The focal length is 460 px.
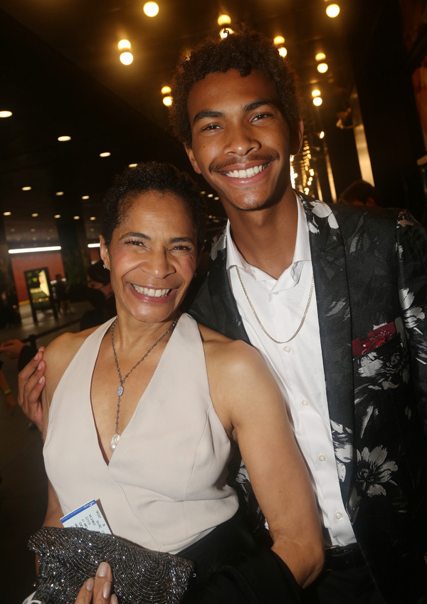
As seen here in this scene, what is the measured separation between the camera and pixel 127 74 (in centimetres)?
640

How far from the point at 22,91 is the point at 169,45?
261cm

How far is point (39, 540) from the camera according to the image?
1.25 m

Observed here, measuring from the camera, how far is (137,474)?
129 cm

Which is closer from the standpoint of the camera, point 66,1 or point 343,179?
point 66,1

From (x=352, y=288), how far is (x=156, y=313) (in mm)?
613

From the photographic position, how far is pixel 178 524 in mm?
1262

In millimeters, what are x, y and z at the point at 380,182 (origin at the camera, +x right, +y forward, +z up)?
(2177, 5949, 1555)

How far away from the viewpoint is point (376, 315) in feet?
4.48

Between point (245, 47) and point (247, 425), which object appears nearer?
point (247, 425)

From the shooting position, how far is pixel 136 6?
16.0 feet

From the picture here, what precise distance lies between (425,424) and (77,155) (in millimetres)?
5584

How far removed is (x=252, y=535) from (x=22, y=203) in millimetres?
4956

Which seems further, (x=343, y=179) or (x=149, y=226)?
(x=343, y=179)

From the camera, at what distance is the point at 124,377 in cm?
151

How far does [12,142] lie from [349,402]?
4771 mm

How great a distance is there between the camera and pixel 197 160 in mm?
1694

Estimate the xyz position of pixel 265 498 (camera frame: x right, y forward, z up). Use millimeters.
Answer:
(139, 1232, -532)

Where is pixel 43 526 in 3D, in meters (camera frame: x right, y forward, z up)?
(-0.51, 1.36, -0.67)

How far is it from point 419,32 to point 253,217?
364cm

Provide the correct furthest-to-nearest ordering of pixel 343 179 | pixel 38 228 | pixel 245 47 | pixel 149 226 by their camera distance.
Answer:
1. pixel 343 179
2. pixel 38 228
3. pixel 245 47
4. pixel 149 226

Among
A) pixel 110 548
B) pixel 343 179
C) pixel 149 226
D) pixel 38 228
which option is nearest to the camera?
pixel 110 548

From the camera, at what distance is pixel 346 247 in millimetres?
1411
